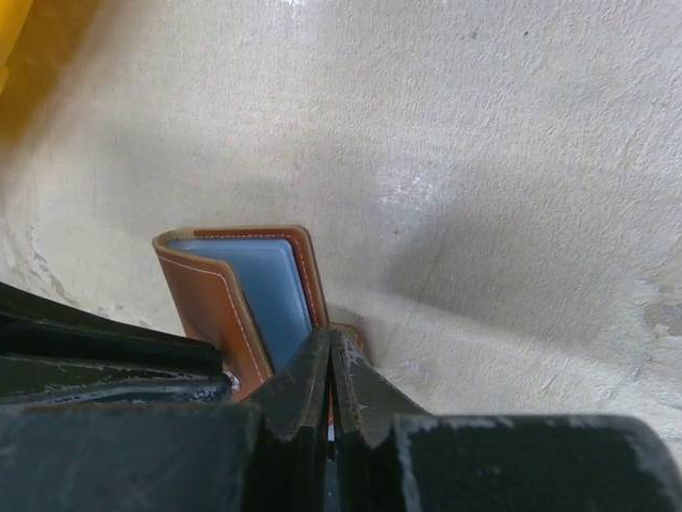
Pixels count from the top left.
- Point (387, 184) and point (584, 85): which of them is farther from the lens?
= point (387, 184)
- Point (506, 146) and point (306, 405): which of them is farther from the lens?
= point (506, 146)
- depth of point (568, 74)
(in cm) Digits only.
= 12
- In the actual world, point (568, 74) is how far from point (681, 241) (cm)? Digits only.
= 5
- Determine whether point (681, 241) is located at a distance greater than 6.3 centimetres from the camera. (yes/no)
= Yes.
